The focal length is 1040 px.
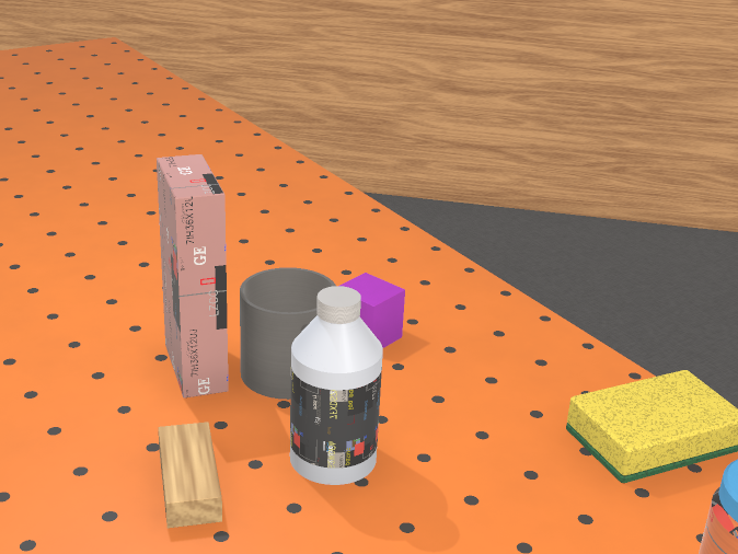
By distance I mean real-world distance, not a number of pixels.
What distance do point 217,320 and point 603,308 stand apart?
2.087 m

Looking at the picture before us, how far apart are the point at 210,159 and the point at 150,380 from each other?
499 mm

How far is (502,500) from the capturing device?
74.2 centimetres

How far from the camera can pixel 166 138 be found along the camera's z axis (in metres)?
1.355

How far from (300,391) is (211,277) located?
12.7 centimetres

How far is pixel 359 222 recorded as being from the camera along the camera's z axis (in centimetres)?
114.9

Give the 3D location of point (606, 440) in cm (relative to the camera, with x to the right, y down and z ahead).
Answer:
(17.4, 12.0, 77.4)

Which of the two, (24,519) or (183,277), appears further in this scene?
(183,277)

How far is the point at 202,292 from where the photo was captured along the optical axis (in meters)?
0.796

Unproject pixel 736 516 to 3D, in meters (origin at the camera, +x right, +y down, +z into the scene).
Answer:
(0.195, 0.127, 0.559)

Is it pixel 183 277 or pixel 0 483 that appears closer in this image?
pixel 0 483

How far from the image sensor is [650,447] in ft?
2.492

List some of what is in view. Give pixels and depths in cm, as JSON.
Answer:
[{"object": "box", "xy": [194, 273], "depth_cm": 78.6}, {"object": "sponge", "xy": [656, 425], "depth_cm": 78.0}, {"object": "bottle", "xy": [335, 392], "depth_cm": 71.2}, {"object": "block", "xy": [189, 475], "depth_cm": 71.6}]

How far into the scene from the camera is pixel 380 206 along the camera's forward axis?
119.1cm

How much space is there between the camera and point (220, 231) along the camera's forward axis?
0.778 meters

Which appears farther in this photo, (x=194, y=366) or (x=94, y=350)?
(x=94, y=350)

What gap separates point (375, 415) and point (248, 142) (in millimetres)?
690

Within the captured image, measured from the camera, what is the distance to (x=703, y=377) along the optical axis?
2.486m
